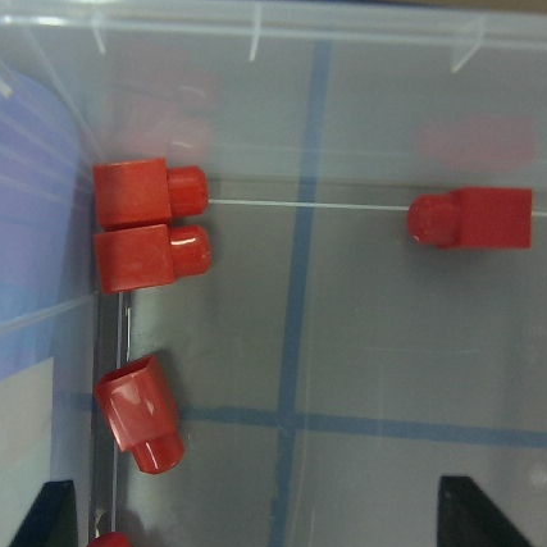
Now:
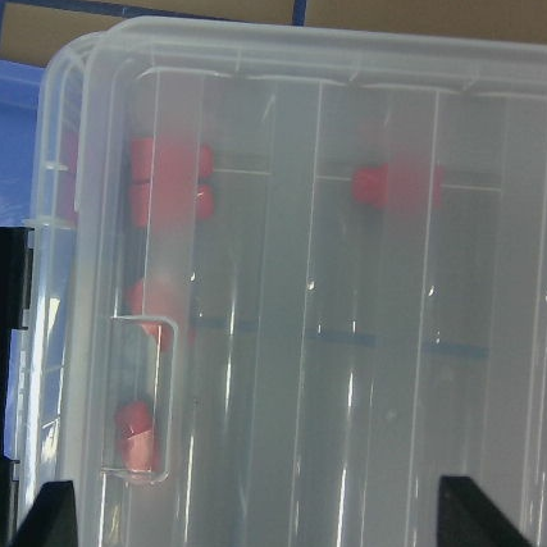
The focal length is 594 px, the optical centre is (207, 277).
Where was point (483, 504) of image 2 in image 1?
on the gripper
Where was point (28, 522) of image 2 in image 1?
on the gripper
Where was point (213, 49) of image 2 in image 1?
[204, 16]
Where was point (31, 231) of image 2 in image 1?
out of view
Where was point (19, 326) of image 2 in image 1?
out of view
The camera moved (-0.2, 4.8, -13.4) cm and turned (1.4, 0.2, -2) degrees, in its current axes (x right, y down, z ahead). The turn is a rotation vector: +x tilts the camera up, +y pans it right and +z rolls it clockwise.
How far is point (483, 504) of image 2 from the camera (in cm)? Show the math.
In image 1: it moves with the camera, so can't triangulate
Estimated depth: about 12.8 cm
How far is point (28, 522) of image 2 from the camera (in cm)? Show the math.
In image 1: it moves with the camera, so can't triangulate
Estimated depth: about 12.4 cm
